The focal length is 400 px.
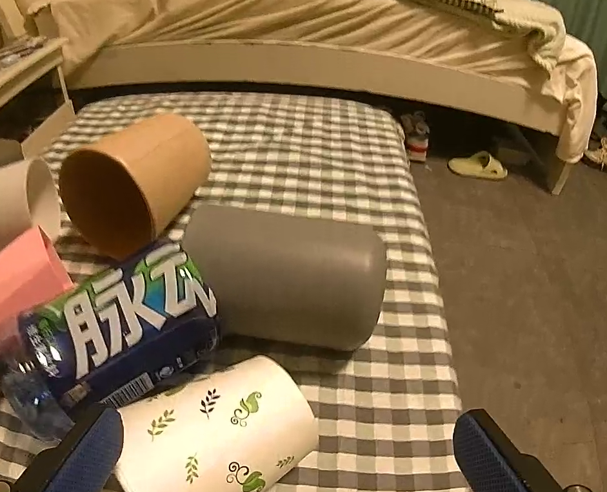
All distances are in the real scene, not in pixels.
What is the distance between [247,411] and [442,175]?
132.3cm

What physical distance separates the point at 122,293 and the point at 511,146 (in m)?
1.640

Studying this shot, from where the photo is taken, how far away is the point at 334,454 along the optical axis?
180mm

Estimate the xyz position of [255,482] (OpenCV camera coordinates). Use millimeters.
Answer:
(-18, 90, 132)

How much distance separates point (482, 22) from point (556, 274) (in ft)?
2.568

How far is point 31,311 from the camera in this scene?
152mm

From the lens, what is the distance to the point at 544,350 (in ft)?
2.733

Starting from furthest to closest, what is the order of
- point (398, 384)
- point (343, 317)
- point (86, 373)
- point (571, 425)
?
point (571, 425) → point (398, 384) → point (343, 317) → point (86, 373)

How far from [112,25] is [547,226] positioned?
1.580 metres

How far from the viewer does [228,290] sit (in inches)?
7.21

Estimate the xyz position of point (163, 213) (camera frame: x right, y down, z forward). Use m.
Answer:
(-0.088, -0.022, 0.240)

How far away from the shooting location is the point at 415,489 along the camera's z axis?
6.60 inches

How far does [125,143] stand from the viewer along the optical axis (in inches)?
8.79

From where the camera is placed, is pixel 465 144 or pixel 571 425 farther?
pixel 465 144

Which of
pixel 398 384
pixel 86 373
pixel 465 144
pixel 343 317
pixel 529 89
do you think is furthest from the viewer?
pixel 465 144

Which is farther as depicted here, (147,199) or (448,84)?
(448,84)

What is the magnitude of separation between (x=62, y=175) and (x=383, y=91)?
42.26 inches

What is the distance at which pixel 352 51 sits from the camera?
1058 mm

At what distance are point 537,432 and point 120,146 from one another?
892mm

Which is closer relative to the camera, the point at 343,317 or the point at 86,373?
the point at 86,373

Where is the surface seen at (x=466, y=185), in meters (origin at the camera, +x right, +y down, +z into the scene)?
(0.567, -0.223, 1.299)

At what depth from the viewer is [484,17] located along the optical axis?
95.0 centimetres

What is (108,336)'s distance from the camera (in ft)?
0.505
